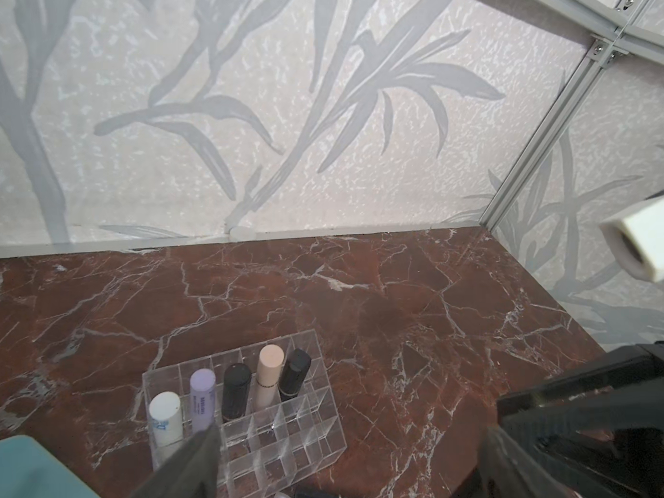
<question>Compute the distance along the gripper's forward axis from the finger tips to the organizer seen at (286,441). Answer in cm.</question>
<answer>~13.7 centimetres</answer>
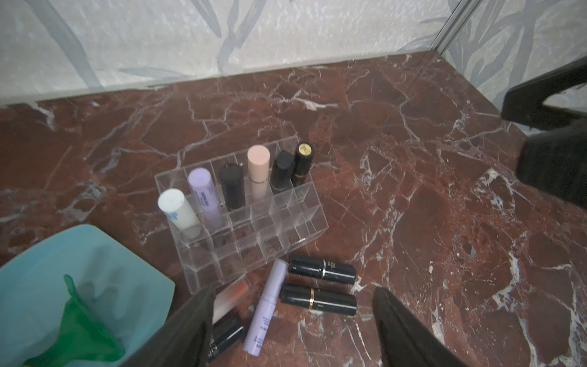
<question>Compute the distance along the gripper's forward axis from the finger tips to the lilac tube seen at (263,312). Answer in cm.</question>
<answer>~6.2 centimetres</answer>
